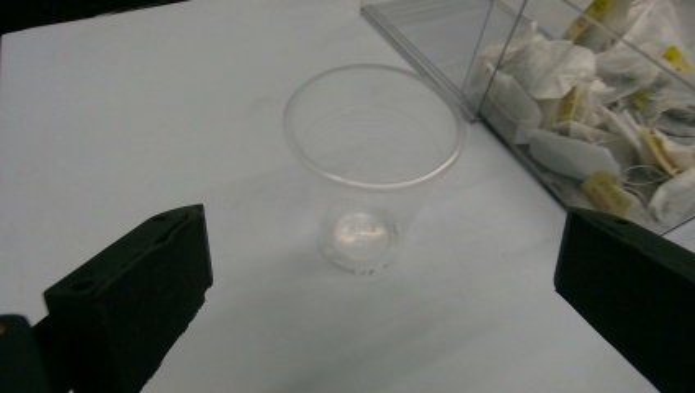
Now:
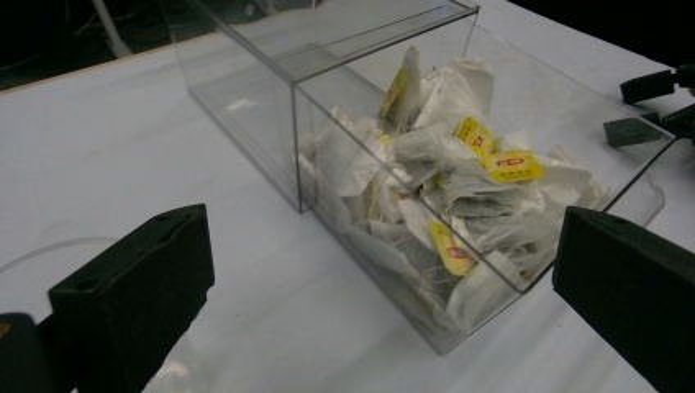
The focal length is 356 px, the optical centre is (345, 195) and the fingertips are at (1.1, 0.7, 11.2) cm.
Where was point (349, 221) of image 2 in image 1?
[538, 126]
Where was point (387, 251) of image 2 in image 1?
[585, 150]
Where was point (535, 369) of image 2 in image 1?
out of view
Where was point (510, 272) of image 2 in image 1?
out of view
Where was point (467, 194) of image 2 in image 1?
[681, 106]
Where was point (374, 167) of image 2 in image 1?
[582, 73]
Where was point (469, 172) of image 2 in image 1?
[683, 89]
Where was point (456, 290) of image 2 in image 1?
[662, 188]
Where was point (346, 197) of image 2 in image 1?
[545, 99]
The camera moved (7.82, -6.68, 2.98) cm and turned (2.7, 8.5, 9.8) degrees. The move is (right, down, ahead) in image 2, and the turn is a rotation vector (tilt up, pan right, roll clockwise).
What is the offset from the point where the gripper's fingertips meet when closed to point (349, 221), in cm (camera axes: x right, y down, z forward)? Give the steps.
Match in image 1: (538, 126)
Lens distortion: small
Without the rotation = (538, 126) rotated by (-2.7, -8.5, -9.8) degrees = (461, 122)
Shift in x = 461 - 349 = 112 px
Pixels from centre = 461 - 345 = 116 px
Depth = (focal length × move right - pixels from centre × move ahead) / shift = (356 × 7.82 - 116 × 2.98) / 112 = (2783.92 - 345.68) / 112 = 2438.24 / 112 = 21.8 cm
Right of the camera = (x - centre x) × depth / focal length = (349 - 345) × 21.8 / 356 = 0.2 cm
Down from the camera = (y - centre y) × depth / focal length = (221 - 195) × 21.8 / 356 = 1.6 cm
Offset = (right, down, depth) - fingertips = (0.2, 1.6, 21.8) - (1.1, 0.7, 11.2) = (-0.9, 0.9, 10.6) cm
Between the fingers? no
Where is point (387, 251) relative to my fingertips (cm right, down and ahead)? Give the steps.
Match in image 1: (585, 150)
Lens distortion: small
Without the rotation = (585, 150) rotated by (-2.7, -8.5, -9.8) degrees = (505, 137)
Shift in x = 505 - 387 = 118 px
Pixels from centre = 505 - 345 = 160 px
Depth = (focal length × move right - pixels from centre × move ahead) / shift = (356 × 7.82 - 160 × 2.98) / 118 = (2783.92 - 476.8) / 118 = 2307.12 / 118 = 19.6 cm
Right of the camera = (x - centre x) × depth / focal length = (387 - 345) × 19.6 / 356 = 2.3 cm
Down from the camera = (y - centre y) × depth / focal length = (251 - 195) × 19.6 / 356 = 3.1 cm
Offset = (right, down, depth) - fingertips = (2.3, 3.1, 19.6) - (1.1, 0.7, 11.2) = (1.2, 2.4, 8.4) cm
Between the fingers? no
